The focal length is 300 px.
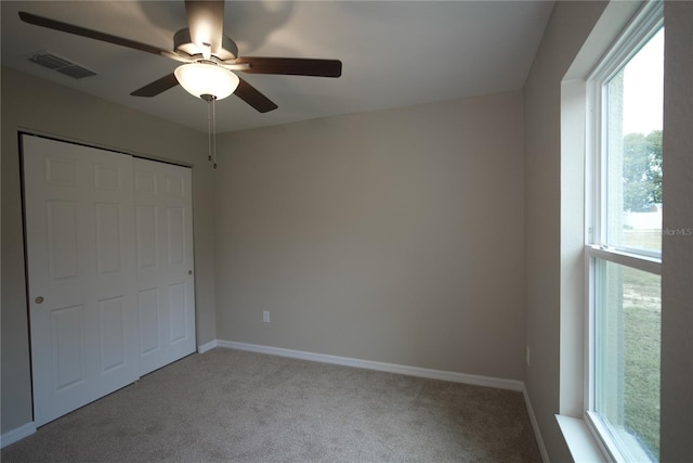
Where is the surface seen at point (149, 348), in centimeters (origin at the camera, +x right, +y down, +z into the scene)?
(-190, 113, 294)

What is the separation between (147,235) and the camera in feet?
9.61

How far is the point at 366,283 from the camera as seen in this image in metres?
2.98

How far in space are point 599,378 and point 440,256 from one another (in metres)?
1.45

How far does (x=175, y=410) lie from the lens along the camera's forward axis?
2.31 metres

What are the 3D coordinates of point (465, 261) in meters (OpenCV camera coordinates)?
(1.03, 0.26, 2.65)

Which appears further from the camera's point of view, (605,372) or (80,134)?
(80,134)

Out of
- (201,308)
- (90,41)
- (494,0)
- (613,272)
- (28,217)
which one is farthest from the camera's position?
(201,308)

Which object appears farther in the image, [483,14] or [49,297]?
[49,297]

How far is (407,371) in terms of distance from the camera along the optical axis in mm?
2846

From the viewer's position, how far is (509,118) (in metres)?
2.49

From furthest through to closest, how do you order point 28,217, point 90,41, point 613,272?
point 28,217
point 90,41
point 613,272

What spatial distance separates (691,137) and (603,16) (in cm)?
65

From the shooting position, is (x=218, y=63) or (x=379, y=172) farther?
(x=379, y=172)

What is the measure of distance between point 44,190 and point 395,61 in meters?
2.65

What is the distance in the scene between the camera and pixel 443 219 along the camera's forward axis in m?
2.71

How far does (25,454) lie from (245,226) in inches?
90.9

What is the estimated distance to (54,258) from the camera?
2.26m

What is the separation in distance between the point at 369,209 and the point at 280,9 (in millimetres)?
1775

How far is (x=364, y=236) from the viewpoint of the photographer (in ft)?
9.77

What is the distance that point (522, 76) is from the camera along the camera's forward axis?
2232mm

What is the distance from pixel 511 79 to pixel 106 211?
11.2 feet

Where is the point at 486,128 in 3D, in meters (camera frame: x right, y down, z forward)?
(1.18, -0.86, 2.55)
